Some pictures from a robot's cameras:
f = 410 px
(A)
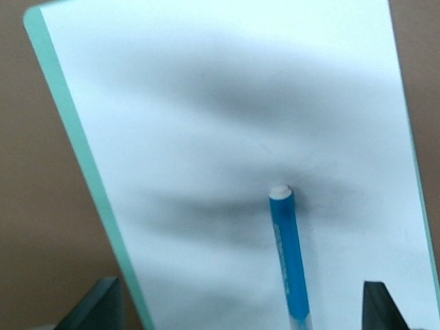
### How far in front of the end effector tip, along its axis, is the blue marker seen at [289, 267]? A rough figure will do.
Roughly 12 centimeters.

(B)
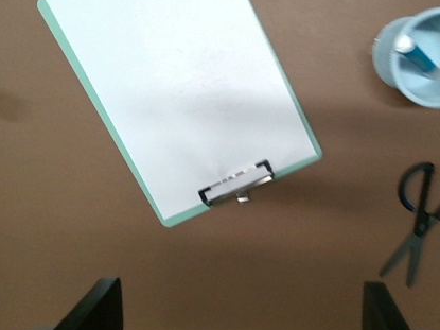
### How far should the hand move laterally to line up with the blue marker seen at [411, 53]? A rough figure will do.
14 centimeters right.

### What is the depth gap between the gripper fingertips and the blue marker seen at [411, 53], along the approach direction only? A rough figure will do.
Roughly 24 centimeters.

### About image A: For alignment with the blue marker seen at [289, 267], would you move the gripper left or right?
Right.

